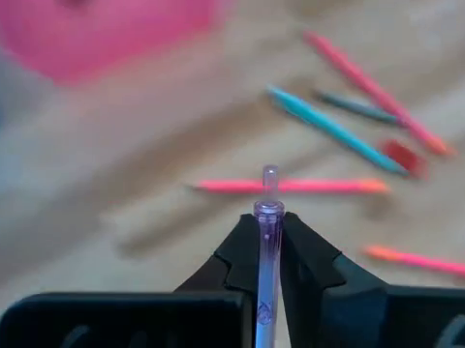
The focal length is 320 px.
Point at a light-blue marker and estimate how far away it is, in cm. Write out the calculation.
Location: (295, 106)
Edge pixels: (268, 90), (408, 173)
Apparent size = sqrt((408 - 268)**2 + (173 - 90)**2) = 163 px
Actual size ~ 15.9 cm
Distance from the camera = focal length * actual size / apparent size = 320 * 15.9 / 163 = 31.2 cm
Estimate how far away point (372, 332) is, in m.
0.042
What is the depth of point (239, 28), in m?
0.308
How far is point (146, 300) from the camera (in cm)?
3.5
